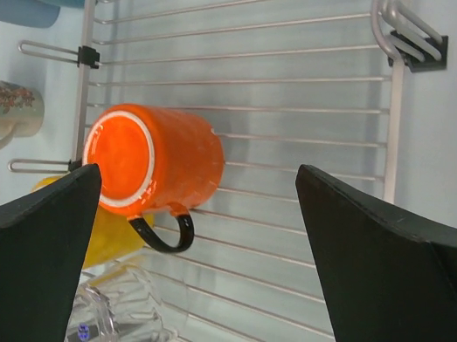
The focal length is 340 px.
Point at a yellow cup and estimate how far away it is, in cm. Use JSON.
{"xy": [114, 239], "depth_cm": 28.9}
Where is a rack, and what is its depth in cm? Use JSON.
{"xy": [290, 78], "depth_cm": 31.5}
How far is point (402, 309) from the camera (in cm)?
7.4
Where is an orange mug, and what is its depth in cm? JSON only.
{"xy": [158, 156], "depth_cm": 23.0}
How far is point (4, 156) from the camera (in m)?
0.55
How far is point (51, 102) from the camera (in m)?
0.49
